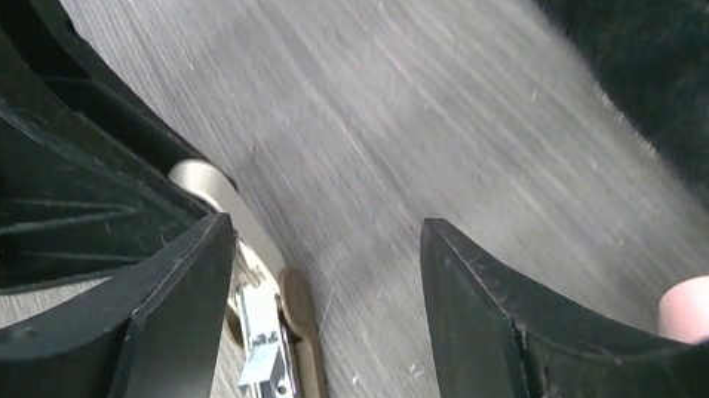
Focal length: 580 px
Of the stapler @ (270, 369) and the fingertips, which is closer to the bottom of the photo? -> the stapler @ (270, 369)
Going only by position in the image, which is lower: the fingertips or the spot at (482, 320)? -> the spot at (482, 320)
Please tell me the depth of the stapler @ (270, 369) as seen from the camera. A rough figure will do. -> about 21 cm
